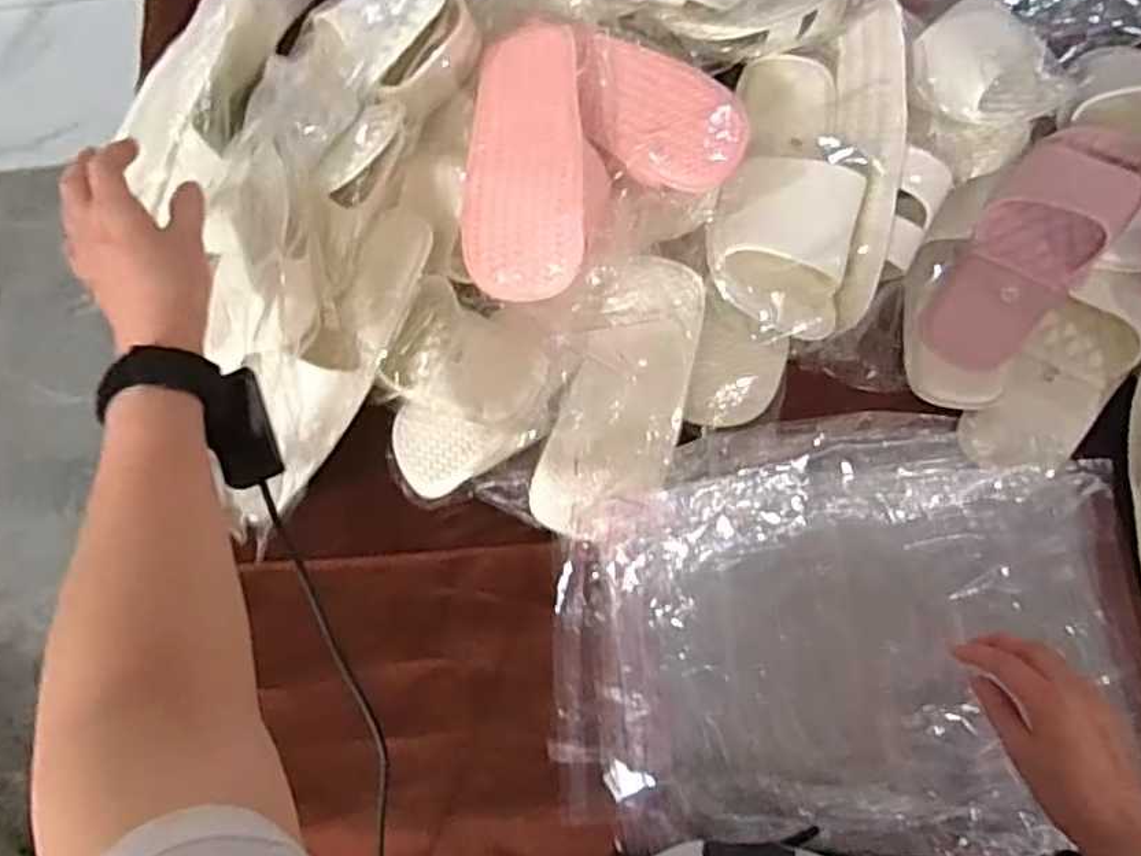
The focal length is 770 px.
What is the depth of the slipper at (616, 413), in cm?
59.6
